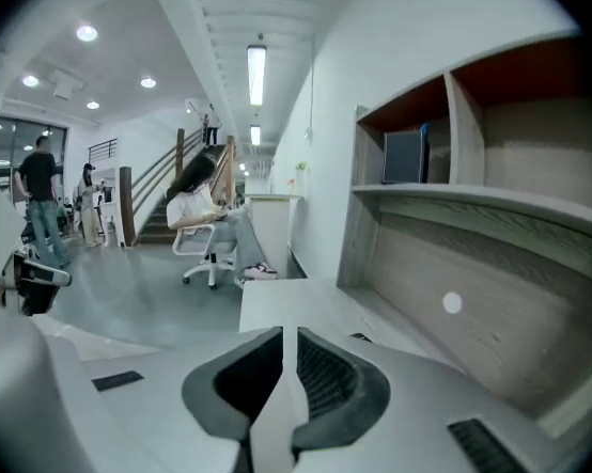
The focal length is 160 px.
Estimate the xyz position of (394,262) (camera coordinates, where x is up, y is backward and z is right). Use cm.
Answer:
(-7.6, -45.3, 30.8)

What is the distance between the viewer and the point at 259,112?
2.906m

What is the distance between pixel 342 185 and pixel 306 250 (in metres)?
0.753

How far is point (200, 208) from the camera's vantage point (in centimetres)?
114.6

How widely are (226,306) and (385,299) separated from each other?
98.2 cm

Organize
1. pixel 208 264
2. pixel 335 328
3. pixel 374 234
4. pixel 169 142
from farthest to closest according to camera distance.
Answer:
pixel 169 142, pixel 208 264, pixel 374 234, pixel 335 328

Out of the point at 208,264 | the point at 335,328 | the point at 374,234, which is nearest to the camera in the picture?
the point at 335,328

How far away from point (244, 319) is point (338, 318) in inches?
9.59

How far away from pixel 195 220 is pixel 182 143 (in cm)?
394.8

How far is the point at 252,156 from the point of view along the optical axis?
12.768ft

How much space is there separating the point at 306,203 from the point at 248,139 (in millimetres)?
3518

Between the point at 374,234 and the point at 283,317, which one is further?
the point at 374,234

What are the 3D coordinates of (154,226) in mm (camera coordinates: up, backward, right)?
(217, -2364, -2559)

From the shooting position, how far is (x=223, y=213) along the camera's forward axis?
1205mm

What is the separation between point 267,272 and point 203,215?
0.644 meters

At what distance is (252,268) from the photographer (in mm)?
1094

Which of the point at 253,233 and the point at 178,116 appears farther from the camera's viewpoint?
the point at 178,116

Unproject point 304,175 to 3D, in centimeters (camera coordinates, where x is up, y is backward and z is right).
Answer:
(55.8, -143.7, 7.4)

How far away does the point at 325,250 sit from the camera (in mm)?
1037

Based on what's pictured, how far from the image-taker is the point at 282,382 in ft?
0.695

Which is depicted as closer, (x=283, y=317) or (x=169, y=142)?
(x=283, y=317)

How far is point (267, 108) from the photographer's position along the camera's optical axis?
2.763 meters

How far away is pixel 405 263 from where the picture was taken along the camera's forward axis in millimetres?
414
